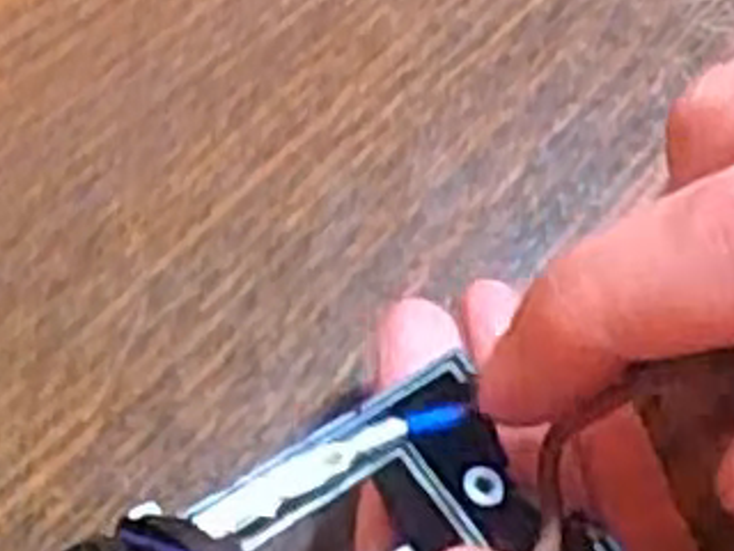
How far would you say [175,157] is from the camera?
22.5 cm

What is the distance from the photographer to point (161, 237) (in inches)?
8.53

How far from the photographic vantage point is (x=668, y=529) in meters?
0.184

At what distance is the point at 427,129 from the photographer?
23.2 cm

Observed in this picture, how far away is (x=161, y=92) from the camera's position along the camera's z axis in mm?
230

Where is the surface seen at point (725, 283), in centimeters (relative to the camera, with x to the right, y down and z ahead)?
(3.4, 0.1, 14.1)

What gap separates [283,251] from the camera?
21.8 centimetres

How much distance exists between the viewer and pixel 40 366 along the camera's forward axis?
203 millimetres

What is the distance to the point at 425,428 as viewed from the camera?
0.540 feet

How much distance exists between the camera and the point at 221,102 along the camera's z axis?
23.1 cm

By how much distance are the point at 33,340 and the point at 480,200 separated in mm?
73

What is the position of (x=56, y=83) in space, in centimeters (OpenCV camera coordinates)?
(-5.1, -3.1, 22.9)

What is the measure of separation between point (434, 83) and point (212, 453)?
7.5 cm

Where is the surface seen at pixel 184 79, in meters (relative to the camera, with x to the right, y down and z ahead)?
(-0.030, -0.032, 0.232)
